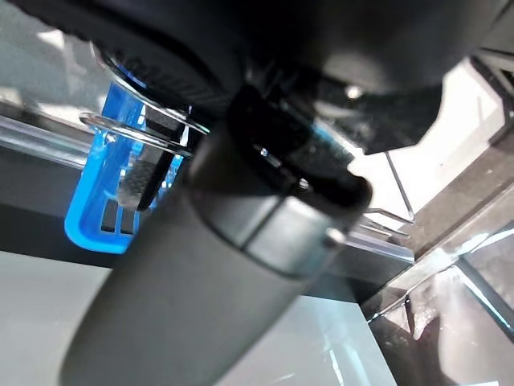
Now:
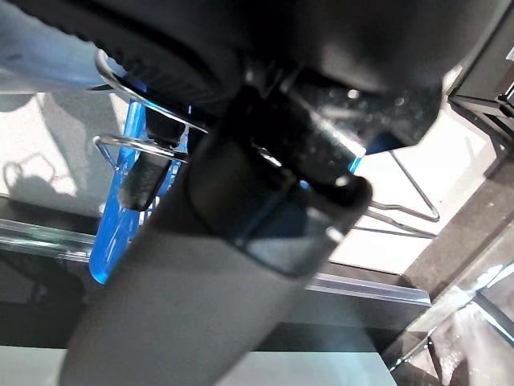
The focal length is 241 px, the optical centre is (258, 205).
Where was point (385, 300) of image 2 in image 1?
[371, 252]
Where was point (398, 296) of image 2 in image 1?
[384, 250]
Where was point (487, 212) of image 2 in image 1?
[484, 179]
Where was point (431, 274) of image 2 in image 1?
[420, 236]
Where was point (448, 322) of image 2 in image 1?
[427, 283]
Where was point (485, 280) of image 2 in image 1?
[469, 246]
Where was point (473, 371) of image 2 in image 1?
[444, 327]
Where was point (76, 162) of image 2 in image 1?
[79, 69]
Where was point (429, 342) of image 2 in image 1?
[406, 300]
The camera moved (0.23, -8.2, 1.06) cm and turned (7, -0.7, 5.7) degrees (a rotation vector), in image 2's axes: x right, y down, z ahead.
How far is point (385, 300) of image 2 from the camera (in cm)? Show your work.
Same point in image 1: (371, 252)
Lens distortion: small
Corrected for the turn = (371, 252) rotated by (-7, 0.7, -5.7) degrees = (384, 272)
Shift in y = 272 - 300 = -28 px
Pixels from centre = 272 - 205 = 67 px
Depth = (focal length * move down - pixels from centre * move ahead) / shift = (241 * (-8.2) - 67 * 1.06) / (-28) = (-1976.2 - 71.02) / (-28) = -2047.22 / (-28) = 73.1 cm
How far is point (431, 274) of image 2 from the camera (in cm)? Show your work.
Same point in image 1: (420, 236)
Lens distortion: small
Corrected for the turn = (420, 236) rotated by (-7, 0.7, -5.7) degrees = (431, 250)
Shift in y = 250 - 274 = -24 px
Pixels from centre = 250 - 205 = 45 px
Depth = (focal length * move down - pixels from centre * move ahead) / shift = (241 * (-8.2) - 45 * 1.06) / (-24) = (-1976.2 - 47.7) / (-24) = -2023.9 / (-24) = 84.3 cm
